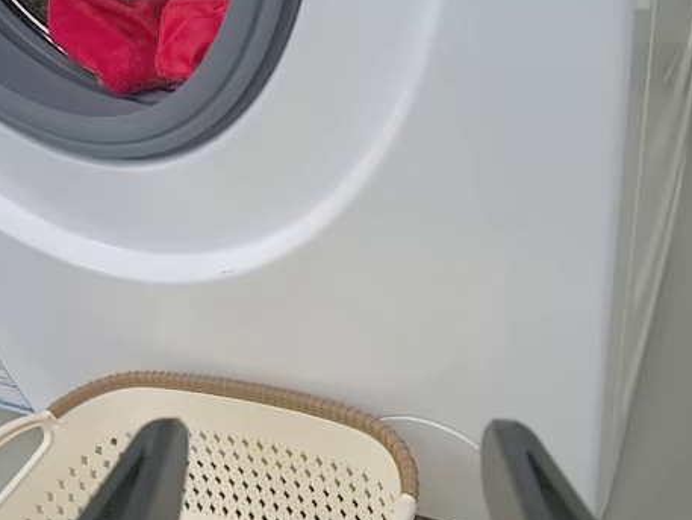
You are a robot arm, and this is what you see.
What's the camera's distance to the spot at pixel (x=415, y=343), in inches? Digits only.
16.1
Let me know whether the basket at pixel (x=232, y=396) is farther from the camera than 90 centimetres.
Nope.
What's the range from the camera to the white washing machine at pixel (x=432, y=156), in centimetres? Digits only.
33.3
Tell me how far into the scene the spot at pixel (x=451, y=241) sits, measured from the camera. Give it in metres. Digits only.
0.356
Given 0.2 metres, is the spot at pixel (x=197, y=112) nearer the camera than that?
Nope.
